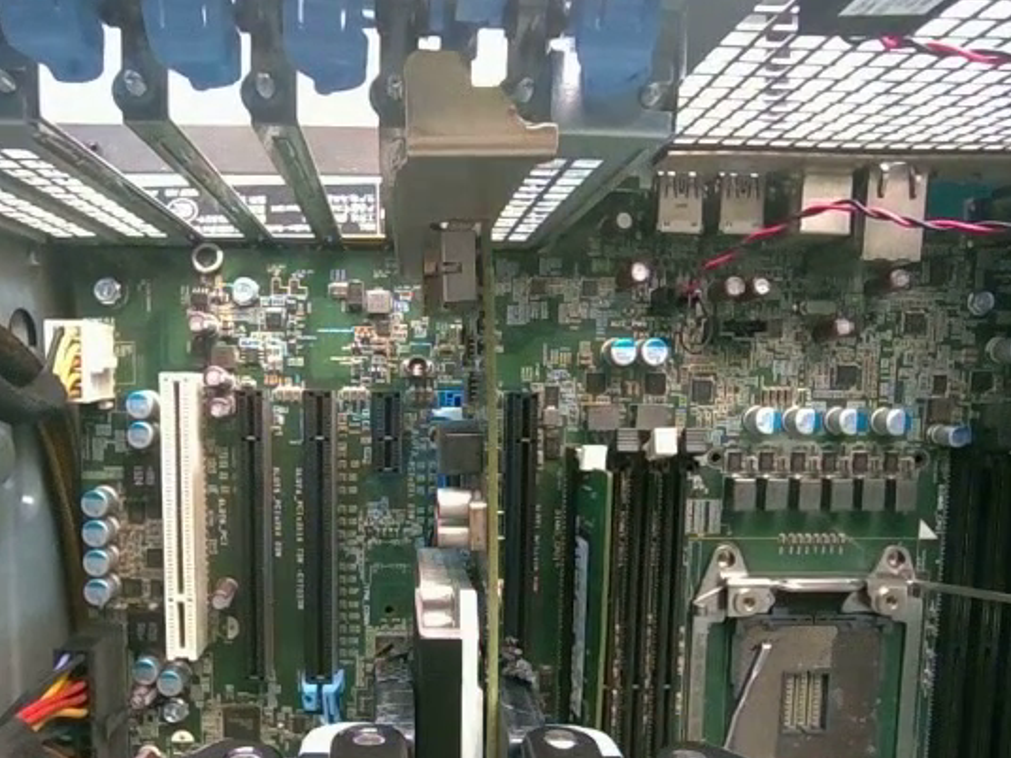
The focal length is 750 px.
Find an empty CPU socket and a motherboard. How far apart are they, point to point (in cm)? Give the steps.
Empty CPU socket: at (804, 689), depth ≈ 24.0 cm
Motherboard: at (378, 366), depth ≈ 22.9 cm
Offset across the image ≈ 17.3 cm
Depth offset = 24.0 - 22.9 = 1.1 cm
Straight-line distance = sqrt(offset across the image^2 + depth offset^2) = sqrt(17.3^2 + 1.1^2) = 17.3 cm
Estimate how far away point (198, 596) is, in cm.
22.3
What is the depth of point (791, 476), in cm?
23.4
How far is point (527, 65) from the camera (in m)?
0.116
